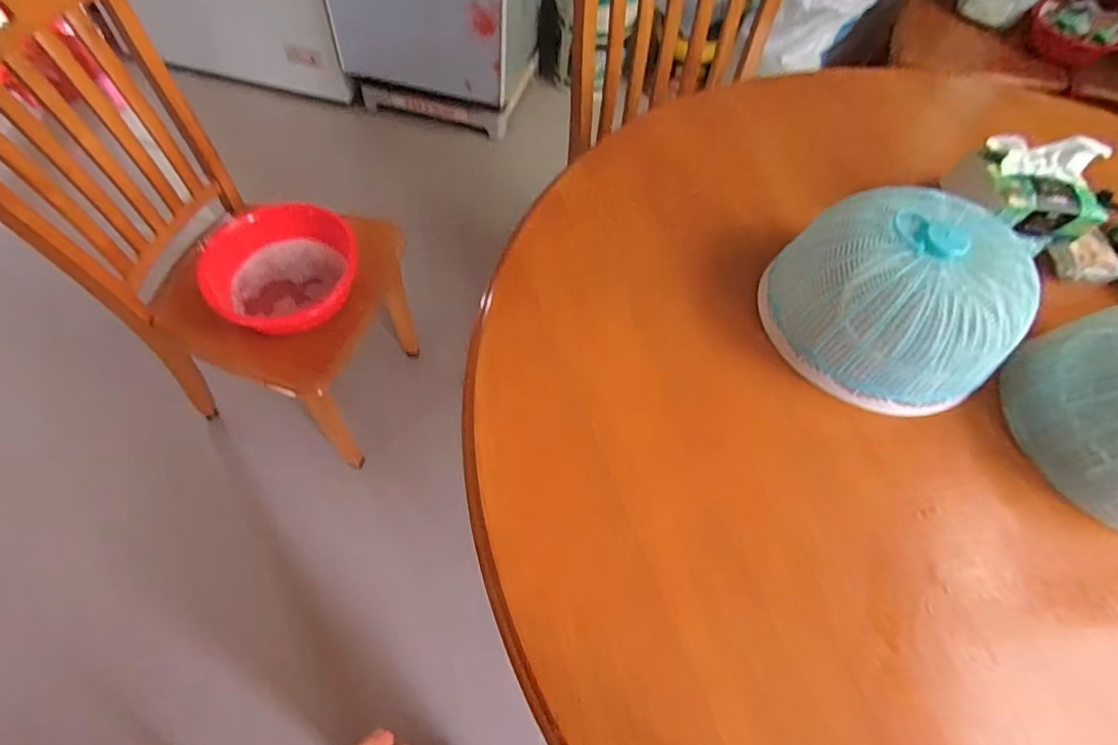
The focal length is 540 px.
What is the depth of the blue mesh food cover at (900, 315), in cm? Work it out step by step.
Endpoints: (756, 298), (1042, 298)
Physical span ≈ 29.8 cm
Span in the image = 1042 − 756 = 286 px
Distance = focal length × physical span / span in the image = 540 × 29.8 / 286 = 56.3 cm
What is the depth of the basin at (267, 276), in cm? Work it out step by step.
Endpoints: (195, 268), (357, 268)
Physical span ≈ 30.2 cm
Span in the image = 357 − 195 = 162 px
Distance = focal length × physical span / span in the image = 540 × 30.2 / 162 = 100.7 cm
